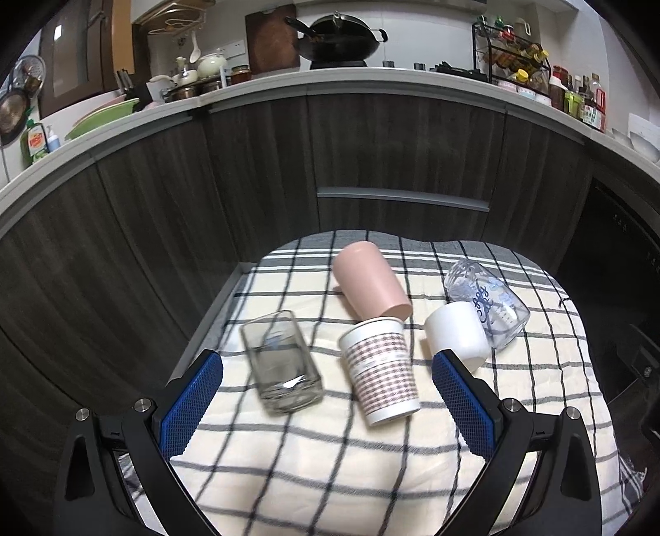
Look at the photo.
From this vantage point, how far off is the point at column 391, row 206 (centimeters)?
about 79.2 centimeters
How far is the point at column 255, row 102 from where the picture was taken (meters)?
about 0.623 meters
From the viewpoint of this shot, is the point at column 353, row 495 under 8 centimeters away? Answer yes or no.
no
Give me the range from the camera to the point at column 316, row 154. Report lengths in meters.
about 0.723 meters
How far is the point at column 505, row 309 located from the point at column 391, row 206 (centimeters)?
about 61.4 centimeters
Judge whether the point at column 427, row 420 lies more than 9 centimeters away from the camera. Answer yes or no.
yes
